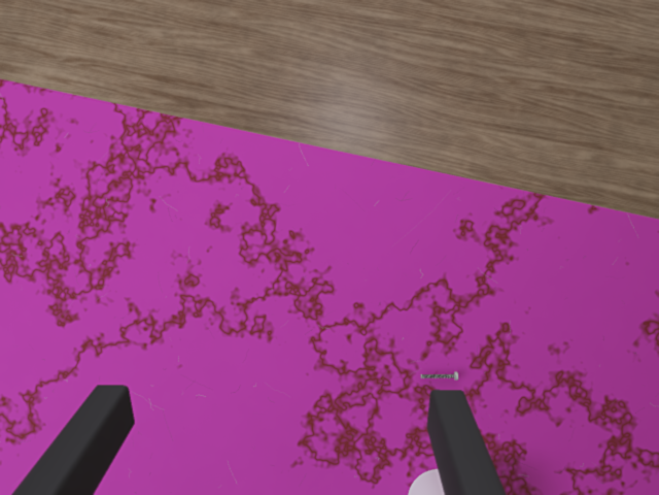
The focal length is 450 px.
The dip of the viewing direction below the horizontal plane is 87°.
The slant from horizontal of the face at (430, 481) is 90°.
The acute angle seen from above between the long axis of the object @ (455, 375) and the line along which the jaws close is 2°.
